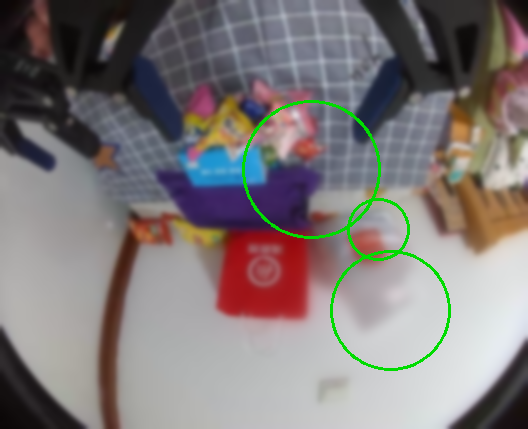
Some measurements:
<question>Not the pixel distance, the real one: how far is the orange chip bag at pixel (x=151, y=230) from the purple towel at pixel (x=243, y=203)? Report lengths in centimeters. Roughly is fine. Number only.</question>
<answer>40</answer>
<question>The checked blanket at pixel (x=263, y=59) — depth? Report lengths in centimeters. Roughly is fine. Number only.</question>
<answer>25</answer>
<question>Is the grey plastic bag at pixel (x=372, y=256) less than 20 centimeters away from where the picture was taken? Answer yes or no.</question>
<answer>no</answer>
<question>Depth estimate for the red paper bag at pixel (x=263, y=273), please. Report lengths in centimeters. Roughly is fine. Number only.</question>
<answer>50</answer>
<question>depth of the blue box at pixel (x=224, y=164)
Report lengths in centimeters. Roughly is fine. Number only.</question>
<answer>35</answer>
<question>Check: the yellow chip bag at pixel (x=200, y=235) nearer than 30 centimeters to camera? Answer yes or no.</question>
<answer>no</answer>
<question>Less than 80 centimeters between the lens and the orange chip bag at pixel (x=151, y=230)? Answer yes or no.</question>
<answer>yes</answer>
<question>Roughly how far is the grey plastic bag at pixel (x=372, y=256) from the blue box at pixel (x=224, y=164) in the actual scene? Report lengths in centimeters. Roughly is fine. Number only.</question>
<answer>40</answer>
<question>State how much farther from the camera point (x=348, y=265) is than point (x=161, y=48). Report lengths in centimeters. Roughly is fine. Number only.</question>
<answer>21</answer>
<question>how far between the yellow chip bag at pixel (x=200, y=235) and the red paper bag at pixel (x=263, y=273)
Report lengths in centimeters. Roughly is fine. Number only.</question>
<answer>25</answer>
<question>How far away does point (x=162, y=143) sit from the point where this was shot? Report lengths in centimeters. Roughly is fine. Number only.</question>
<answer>39</answer>
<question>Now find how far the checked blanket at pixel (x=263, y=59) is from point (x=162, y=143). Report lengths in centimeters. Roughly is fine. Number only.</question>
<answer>27</answer>
